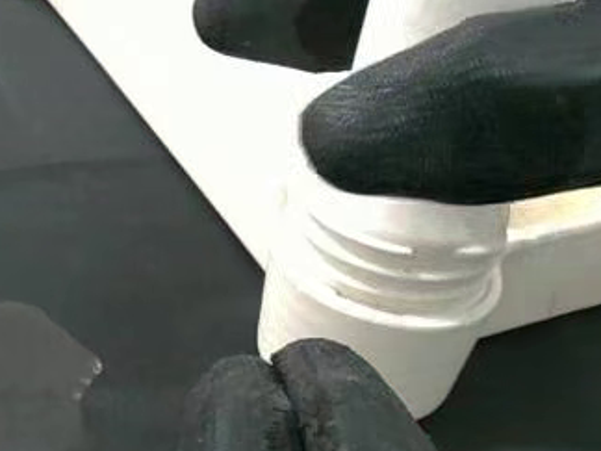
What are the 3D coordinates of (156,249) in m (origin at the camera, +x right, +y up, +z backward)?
(-0.047, -0.008, -0.244)

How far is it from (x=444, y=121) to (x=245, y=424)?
5.4cm

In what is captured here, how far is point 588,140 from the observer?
0.111 meters

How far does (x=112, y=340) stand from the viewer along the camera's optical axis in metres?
0.204

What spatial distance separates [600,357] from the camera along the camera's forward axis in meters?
0.234

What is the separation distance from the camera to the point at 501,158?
11.0cm

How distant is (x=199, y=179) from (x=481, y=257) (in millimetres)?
132

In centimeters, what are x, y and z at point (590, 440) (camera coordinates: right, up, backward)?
(7.7, -5.7, -20.4)

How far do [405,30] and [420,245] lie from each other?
0.137ft

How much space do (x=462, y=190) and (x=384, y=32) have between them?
0.036 metres

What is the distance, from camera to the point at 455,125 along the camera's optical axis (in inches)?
4.20

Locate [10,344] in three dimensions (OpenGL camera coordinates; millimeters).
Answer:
(-78, -32, -196)

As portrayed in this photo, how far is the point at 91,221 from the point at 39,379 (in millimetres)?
74

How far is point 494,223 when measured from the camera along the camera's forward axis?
155 millimetres

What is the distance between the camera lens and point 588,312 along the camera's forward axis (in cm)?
25.4

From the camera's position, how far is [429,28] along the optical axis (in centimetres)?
12.6

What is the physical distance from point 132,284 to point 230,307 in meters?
0.030

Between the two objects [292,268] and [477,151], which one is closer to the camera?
[477,151]

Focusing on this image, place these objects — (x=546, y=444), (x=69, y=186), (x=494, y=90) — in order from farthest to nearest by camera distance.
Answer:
(x=69, y=186)
(x=546, y=444)
(x=494, y=90)

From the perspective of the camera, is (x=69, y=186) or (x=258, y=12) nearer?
(x=258, y=12)

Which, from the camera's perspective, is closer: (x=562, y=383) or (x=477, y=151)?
(x=477, y=151)

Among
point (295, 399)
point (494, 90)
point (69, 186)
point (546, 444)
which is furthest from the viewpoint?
point (69, 186)

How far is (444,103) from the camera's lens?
106 millimetres
